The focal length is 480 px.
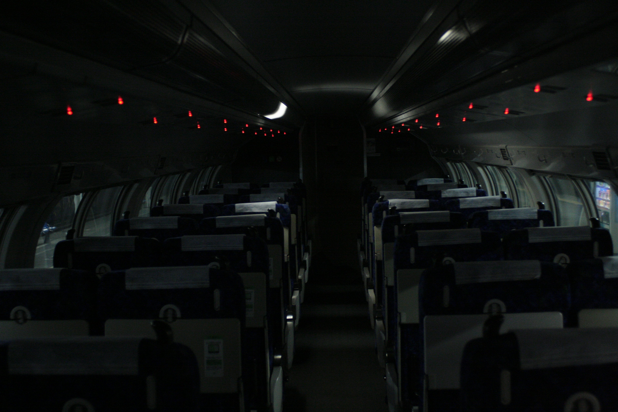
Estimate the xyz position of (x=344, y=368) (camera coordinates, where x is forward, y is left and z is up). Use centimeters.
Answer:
(565, -42, -192)

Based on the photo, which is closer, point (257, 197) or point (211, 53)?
point (211, 53)

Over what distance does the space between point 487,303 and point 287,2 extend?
245cm

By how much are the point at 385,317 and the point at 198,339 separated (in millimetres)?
2622

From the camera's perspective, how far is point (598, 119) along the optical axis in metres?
3.87

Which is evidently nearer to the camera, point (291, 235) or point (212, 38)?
point (212, 38)

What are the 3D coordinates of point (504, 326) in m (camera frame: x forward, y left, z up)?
(2.62, -1.08, -0.66)

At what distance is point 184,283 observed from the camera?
106 inches

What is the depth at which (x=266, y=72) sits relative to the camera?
616 cm

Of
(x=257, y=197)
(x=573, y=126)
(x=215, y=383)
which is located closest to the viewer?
(x=215, y=383)

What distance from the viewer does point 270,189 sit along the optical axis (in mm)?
9531

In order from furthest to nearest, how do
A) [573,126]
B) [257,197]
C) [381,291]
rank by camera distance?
[257,197], [381,291], [573,126]

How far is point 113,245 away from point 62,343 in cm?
229

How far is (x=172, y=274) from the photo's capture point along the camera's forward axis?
2.69m

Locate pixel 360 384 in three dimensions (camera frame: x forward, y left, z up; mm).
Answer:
(5219, -560, -1955)

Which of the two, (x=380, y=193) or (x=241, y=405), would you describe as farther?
(x=380, y=193)

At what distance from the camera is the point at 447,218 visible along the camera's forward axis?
16.4ft

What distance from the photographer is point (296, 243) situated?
26.4 ft

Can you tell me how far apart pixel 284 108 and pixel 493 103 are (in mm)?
5266

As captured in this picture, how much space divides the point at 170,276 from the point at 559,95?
2.77 metres

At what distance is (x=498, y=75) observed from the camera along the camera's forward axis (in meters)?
3.41

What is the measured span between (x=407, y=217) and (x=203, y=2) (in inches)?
112

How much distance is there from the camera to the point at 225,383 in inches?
108
